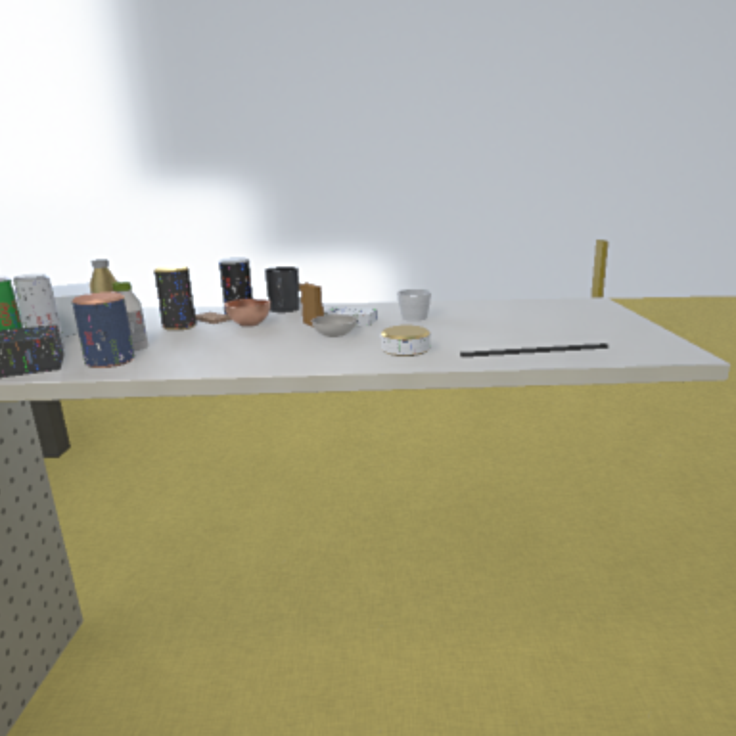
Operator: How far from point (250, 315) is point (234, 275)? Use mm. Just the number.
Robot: 136
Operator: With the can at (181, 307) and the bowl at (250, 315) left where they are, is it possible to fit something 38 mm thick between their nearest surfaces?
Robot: yep
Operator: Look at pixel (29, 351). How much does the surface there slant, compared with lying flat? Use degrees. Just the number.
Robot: 90
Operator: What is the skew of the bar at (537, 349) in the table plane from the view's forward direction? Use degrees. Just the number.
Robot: 85
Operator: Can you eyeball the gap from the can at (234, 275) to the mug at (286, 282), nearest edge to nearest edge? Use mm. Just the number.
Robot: 29
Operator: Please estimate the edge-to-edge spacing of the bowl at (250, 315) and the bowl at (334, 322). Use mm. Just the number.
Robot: 117
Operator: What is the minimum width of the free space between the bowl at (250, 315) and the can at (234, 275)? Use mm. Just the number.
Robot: 34
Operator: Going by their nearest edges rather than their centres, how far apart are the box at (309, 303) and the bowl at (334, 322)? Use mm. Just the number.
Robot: 15
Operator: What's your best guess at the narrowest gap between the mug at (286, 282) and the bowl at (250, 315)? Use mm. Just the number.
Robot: 36
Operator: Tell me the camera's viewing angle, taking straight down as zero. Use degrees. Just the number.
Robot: 71
